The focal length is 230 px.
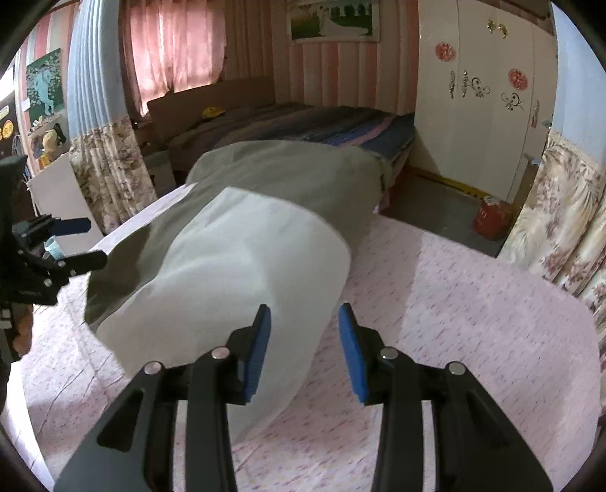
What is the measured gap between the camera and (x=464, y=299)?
250mm

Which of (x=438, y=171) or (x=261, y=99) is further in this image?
(x=261, y=99)

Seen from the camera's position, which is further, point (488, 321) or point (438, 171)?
point (438, 171)

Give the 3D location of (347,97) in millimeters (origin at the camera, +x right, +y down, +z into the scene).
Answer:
(590, -2028, 2595)

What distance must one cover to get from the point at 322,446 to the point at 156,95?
2872mm

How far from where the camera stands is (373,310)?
9.97 inches

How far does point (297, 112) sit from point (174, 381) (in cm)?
273.6

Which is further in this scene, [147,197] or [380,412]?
[147,197]

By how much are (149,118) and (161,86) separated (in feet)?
1.33

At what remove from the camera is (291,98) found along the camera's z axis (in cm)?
297.8

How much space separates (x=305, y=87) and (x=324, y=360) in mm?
3533

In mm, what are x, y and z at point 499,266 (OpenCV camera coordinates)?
(325, 29, 286)

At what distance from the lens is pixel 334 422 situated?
164mm

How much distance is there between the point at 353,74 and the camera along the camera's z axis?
2335 mm

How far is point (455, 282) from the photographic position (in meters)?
0.27

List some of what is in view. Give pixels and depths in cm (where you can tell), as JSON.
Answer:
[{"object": "striped blanket", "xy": [303, 125], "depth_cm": 171.7}, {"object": "white wardrobe", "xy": [474, 95], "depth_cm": 136.8}, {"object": "garment", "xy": [242, 280]}, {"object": "floor", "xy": [435, 207], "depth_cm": 176.8}]

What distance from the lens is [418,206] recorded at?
69.48 inches

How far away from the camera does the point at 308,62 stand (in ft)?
8.12
